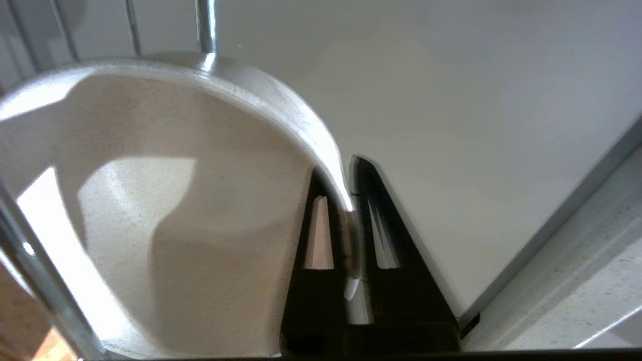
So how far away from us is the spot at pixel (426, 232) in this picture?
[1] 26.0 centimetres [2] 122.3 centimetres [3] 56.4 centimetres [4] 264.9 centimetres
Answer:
1
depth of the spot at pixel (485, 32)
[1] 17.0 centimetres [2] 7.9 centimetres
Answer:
1
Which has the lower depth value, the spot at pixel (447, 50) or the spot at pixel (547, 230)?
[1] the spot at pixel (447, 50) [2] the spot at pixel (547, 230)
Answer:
1
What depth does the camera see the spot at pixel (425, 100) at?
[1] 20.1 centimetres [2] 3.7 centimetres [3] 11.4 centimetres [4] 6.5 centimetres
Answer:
1
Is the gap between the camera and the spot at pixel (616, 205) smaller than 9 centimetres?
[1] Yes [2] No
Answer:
2
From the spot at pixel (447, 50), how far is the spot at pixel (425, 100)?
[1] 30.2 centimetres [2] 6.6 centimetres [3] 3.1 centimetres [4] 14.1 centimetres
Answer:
3
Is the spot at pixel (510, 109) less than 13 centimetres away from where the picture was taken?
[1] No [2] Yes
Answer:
1
